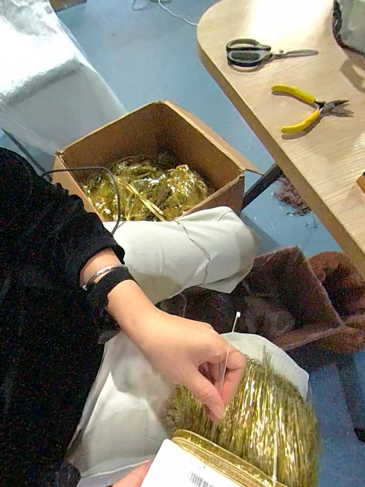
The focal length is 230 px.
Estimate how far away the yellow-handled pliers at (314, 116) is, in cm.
33.7
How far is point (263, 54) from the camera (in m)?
0.384
